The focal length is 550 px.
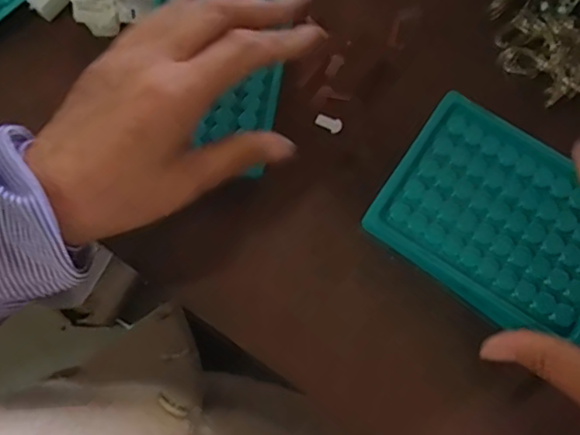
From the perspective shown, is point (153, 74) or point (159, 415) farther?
point (159, 415)

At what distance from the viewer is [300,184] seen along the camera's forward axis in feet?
1.176

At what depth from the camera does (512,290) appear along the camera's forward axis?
302 millimetres

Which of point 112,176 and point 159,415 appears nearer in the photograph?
point 112,176

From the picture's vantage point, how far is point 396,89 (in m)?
0.369

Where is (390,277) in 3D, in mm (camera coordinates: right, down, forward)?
(61, 36, 330)

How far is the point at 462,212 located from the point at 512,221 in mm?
29

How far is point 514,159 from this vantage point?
31.8 cm

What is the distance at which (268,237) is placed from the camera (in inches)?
13.91

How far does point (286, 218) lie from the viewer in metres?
0.354

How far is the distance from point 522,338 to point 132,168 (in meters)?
0.202

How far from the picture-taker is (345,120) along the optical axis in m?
0.367

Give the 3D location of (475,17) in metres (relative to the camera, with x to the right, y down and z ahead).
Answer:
(0.127, -0.137, 0.374)

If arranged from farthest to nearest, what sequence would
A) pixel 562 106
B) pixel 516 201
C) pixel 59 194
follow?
pixel 562 106, pixel 516 201, pixel 59 194

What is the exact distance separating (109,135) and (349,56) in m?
0.190

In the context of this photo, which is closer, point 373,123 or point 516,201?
point 516,201

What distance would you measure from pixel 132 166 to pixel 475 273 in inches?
7.52

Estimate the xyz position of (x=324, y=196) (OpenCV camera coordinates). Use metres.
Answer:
(0.022, -0.014, 0.354)

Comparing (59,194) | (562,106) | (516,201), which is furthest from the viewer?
(562,106)

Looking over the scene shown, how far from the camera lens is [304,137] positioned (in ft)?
1.199

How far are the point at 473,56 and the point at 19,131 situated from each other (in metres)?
0.281

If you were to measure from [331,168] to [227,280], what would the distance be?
0.098 m

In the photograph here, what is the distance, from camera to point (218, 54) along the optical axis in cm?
26.6
